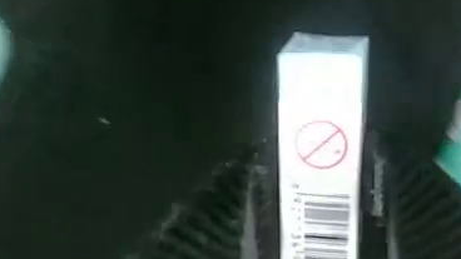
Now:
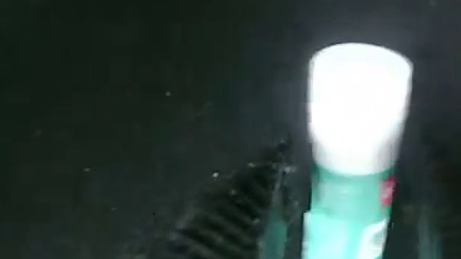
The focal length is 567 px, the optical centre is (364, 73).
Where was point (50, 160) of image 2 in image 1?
out of view
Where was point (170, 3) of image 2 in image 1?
[167, 184]
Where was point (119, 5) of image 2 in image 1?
[120, 192]
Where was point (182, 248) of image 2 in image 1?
on the gripper
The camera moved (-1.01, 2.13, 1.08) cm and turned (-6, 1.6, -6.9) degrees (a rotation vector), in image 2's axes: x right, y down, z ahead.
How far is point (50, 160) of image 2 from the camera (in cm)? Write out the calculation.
Same point in image 1: out of view, so can't triangulate
Depth ≈ 14.1 cm
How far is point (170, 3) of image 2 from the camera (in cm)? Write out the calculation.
Same point in image 1: (167, 184)
Lens distortion: small
Corrected for the turn = (167, 184) rotated by (6, -1.6, 6.9) degrees = (143, 99)
Disparity in y = 99 - 3 = 96 px
Pixels from centre = 99 - 73 = 26 px
Depth = (focal length × move down - pixels from centre × move ahead) / disparity = (567 × 2.13 - 26 × 1.08) / 96 = (1207.71 - 28.08) / 96 = 1179.63 / 96 = 12.3 cm
